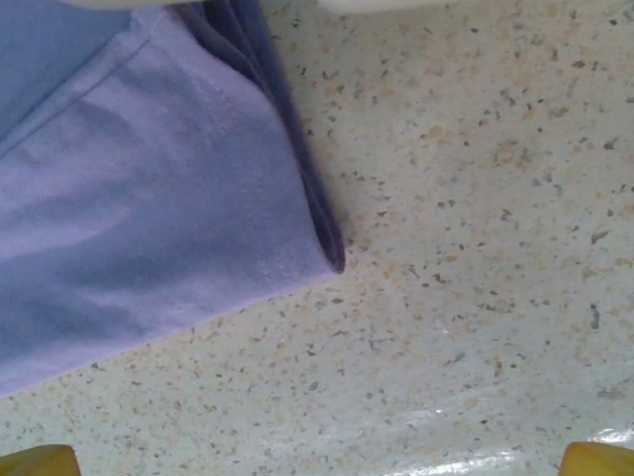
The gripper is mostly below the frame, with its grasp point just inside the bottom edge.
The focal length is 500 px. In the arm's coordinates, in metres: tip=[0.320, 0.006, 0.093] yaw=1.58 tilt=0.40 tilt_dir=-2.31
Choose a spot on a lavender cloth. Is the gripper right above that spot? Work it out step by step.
Lavender cloth: at (139, 202)
Spot straight below the gripper: (389, 341)
Offset right in the picture ~ -0.090 m
Offset up in the picture ~ 0.048 m
Picture right, in the arm's axes = (cos(yaw), sin(yaw)) = (cos(1.58), sin(1.58)) = (-0.009, 1.000)
Picture up, in the arm's axes = (-sin(yaw), cos(yaw)) = (-1.000, -0.009)
Move = offset right * picture right + offset up * picture up = -0.090 * (-0.009, 1.000) + 0.048 * (-1.000, -0.009) = (-0.047, -0.090) m
New position = tip + move = (0.320, 0.006) + (-0.047, -0.090) = (0.273, -0.084) m
Distance to move = sqrt((-0.047)**2 + (-0.090)**2) = 0.102 m
Lined up (within 0.02 m)? 0.102 >= 0.02, so no
